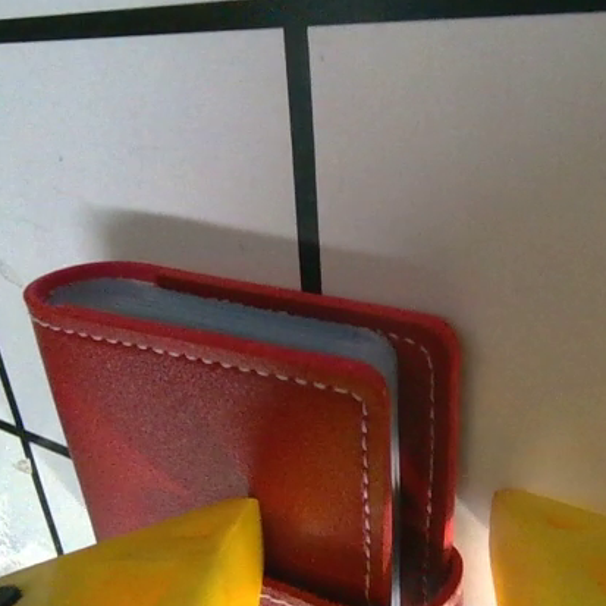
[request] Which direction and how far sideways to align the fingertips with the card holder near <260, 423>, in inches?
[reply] 0.7 inches to the left
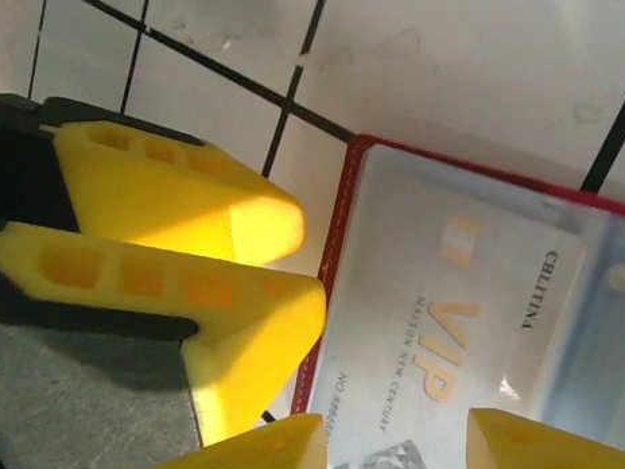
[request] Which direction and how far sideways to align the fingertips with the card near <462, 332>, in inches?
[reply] 0.6 inches to the right
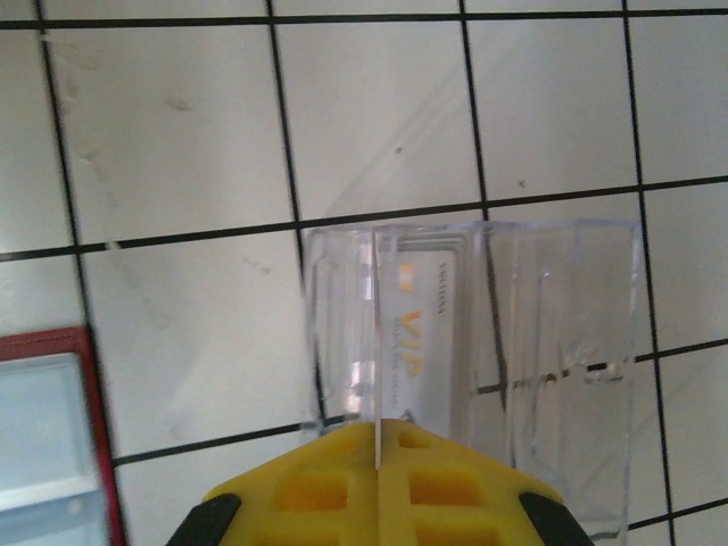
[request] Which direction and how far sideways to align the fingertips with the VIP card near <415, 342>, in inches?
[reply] 1.0 inches to the right
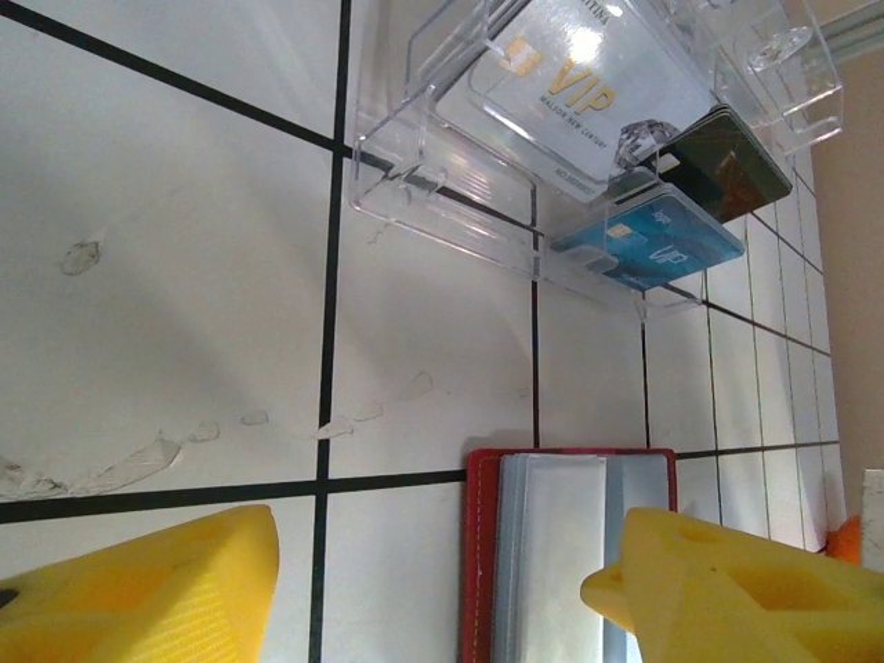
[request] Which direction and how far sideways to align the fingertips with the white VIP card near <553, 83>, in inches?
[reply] 1.2 inches to the right
